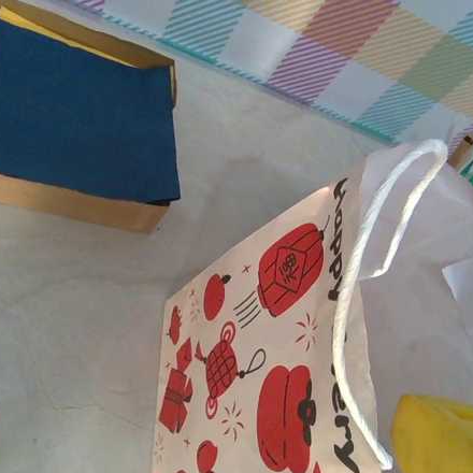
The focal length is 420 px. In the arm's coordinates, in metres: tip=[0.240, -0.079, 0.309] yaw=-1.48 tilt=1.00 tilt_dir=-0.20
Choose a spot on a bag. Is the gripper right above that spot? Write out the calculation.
Bag: pixel (276, 376)
Where the gripper would land: (31, 463)
Offset right in the picture ≈ 0.109 m
Offset up in the picture ≈ 0.041 m
Picture right, in the arm's axes = (cos(yaw), sin(yaw)) = (cos(-1.48), sin(-1.48)) = (0.091, -0.996)
Picture up, in the arm's axes = (-sin(yaw), cos(yaw)) = (0.996, 0.091)
Move = offset right · picture right + offset up · picture up = 0.109 · (0.091, -0.996) + 0.041 · (0.996, 0.091) = (0.051, -0.105) m
Target = tip + move = (0.240, -0.079) + (0.051, -0.105) = (0.291, -0.184) m
Length of the move = √(0.051² + (-0.105)²) = 0.117 m
Lined up (within 0.02 m)? 0.117 ≥ 0.02, so no
